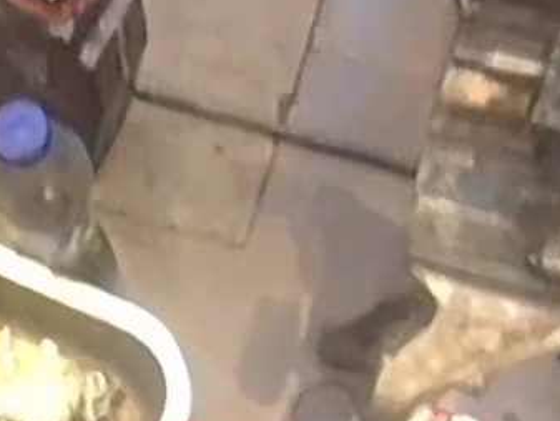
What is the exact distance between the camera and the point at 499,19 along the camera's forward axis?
2.004 feet

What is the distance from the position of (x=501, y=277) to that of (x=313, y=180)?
29.9cm

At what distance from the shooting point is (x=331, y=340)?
2.533 ft

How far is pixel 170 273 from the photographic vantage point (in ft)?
2.594

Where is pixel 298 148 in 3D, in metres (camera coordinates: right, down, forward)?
(0.012, -0.042, 0.830)

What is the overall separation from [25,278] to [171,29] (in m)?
0.253

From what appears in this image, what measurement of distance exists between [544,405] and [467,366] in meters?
0.243

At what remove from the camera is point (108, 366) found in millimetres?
730

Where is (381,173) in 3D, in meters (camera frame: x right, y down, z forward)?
(0.069, -0.025, 0.828)

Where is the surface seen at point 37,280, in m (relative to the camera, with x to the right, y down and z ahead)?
(-0.149, 0.043, 0.714)

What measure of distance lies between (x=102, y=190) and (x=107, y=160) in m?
0.024

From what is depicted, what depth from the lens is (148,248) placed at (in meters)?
0.796

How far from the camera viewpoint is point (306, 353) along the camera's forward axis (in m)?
0.774

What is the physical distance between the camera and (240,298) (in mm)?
788

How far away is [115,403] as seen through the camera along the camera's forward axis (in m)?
0.734

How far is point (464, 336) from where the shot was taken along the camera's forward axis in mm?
556

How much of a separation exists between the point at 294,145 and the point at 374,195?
0.212ft

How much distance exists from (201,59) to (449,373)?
39.6 cm
